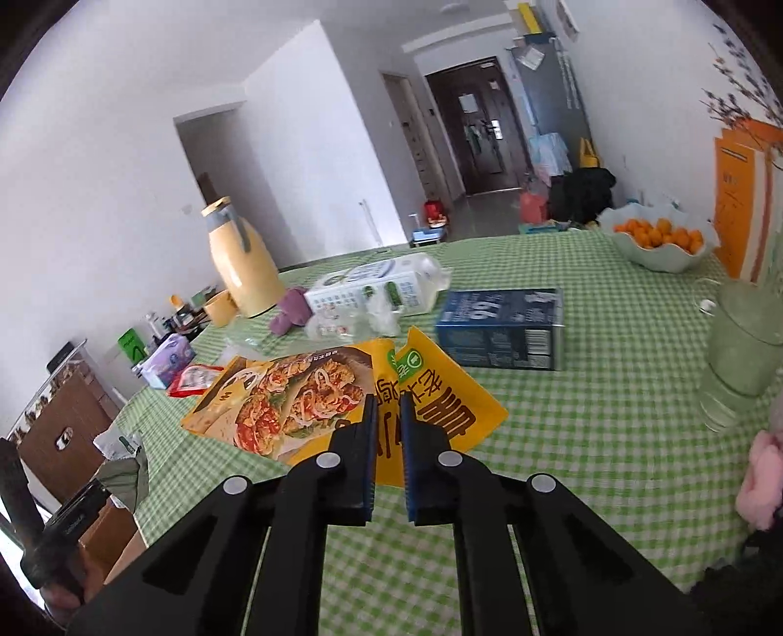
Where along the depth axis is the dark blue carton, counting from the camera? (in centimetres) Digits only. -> 27.0
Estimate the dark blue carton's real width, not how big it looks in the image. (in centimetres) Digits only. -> 8.3
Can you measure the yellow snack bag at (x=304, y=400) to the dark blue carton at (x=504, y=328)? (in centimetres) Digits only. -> 19.9
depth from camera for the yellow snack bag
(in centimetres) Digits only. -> 14.6
